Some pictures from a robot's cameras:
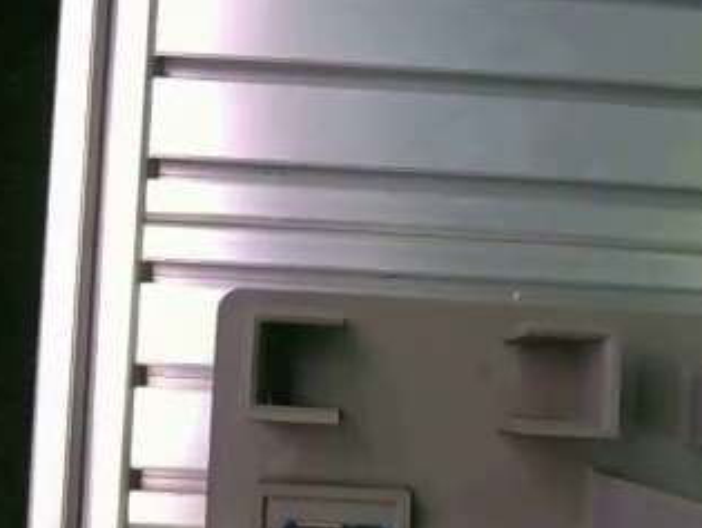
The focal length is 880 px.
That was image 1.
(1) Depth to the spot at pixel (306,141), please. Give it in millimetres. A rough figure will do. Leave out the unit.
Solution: 350
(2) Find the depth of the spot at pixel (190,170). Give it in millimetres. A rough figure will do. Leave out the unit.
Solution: 349
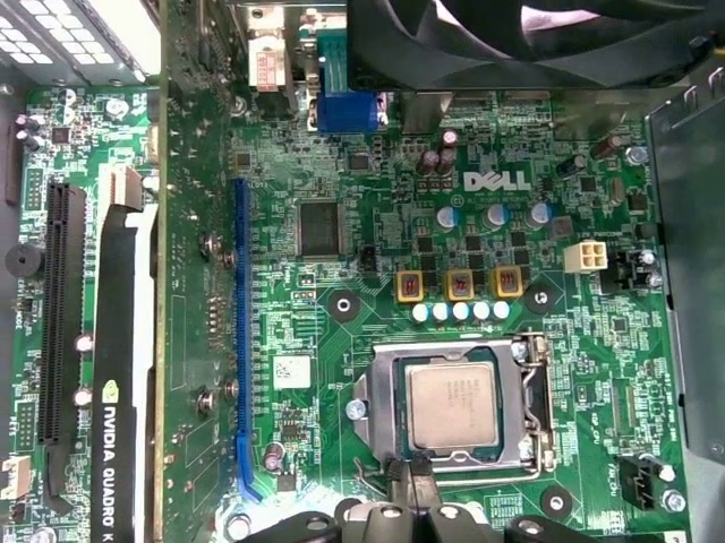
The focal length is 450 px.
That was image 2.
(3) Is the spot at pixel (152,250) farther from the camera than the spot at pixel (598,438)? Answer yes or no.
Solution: no
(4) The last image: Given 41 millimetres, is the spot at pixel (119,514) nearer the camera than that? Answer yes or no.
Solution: no
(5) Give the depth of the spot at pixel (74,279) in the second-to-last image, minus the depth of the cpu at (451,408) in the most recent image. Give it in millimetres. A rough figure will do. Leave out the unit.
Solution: 179
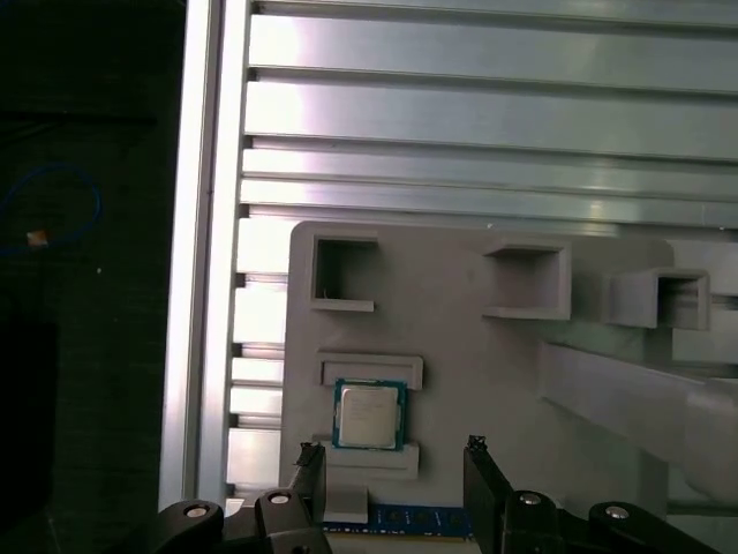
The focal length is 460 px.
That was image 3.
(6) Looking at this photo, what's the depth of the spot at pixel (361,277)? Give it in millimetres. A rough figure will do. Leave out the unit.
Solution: 254
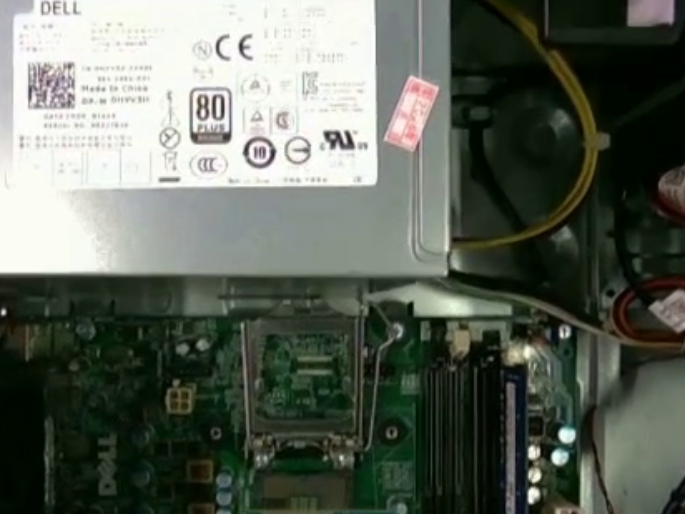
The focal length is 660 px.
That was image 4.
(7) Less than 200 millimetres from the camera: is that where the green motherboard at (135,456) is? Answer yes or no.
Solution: no
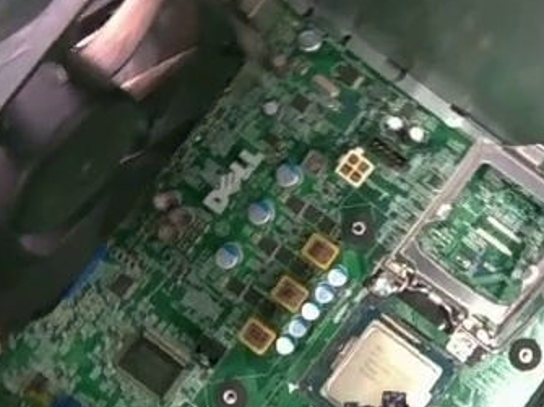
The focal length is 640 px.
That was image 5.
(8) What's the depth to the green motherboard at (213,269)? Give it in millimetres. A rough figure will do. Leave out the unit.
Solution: 237
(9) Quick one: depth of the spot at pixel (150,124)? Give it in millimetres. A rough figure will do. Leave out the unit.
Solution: 182
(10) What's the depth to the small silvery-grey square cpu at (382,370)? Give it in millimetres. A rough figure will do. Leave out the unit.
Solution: 223
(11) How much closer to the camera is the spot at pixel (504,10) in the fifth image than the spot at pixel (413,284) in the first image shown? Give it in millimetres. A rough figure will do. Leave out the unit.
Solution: 203
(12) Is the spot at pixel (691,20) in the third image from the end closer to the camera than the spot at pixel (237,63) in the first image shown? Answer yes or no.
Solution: yes
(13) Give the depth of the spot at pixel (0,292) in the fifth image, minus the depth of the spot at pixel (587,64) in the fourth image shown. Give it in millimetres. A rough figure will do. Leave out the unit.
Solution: -130
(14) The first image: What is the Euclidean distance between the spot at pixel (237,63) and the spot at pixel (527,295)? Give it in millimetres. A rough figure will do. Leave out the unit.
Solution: 144
